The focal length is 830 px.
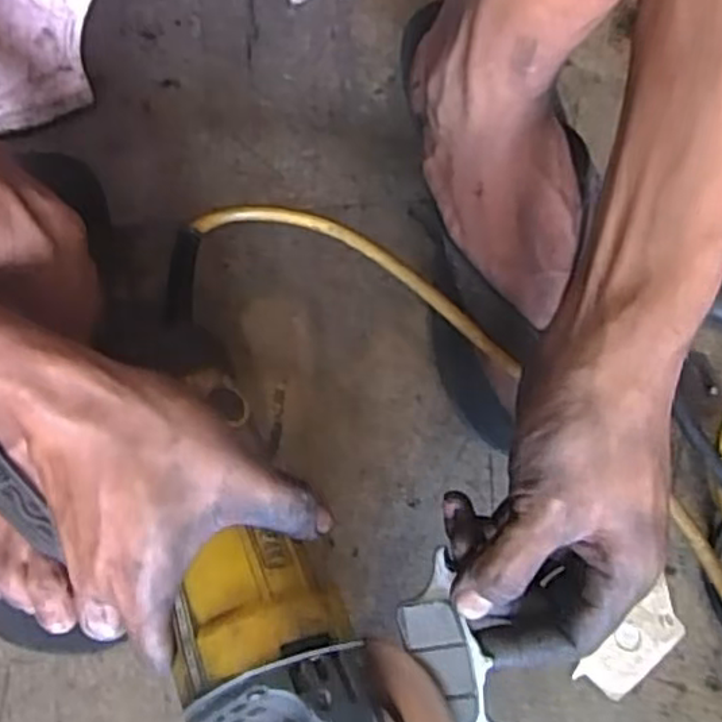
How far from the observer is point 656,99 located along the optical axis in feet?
0.995

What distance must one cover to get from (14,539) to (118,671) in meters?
0.082

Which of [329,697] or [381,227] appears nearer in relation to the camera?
[329,697]

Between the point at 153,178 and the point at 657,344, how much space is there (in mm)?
321

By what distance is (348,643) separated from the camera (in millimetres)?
321

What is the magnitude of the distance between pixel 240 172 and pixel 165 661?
0.293 metres

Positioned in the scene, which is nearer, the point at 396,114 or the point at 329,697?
the point at 329,697

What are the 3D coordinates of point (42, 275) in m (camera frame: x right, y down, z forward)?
(-0.135, -0.036, 0.347)

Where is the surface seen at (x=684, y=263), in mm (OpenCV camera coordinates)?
(112, -33, 293)

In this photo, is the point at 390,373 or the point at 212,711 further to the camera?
the point at 390,373

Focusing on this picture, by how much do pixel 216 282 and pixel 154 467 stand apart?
0.188 m

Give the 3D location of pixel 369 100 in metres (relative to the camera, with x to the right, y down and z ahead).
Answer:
(0.005, -0.164, 0.532)

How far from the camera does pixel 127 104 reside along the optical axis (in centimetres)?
51.7

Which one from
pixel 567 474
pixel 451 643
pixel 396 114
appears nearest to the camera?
pixel 567 474

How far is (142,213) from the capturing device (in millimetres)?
486

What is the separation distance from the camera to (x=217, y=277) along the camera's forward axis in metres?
0.475

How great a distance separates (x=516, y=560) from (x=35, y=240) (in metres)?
0.230

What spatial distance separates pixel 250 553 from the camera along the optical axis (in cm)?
31.9

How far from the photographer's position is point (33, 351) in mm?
302

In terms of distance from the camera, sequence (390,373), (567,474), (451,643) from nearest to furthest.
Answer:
(567,474), (451,643), (390,373)

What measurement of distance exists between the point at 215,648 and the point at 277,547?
1.82 inches

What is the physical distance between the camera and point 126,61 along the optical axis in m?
0.531

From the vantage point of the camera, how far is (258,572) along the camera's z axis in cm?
31.6
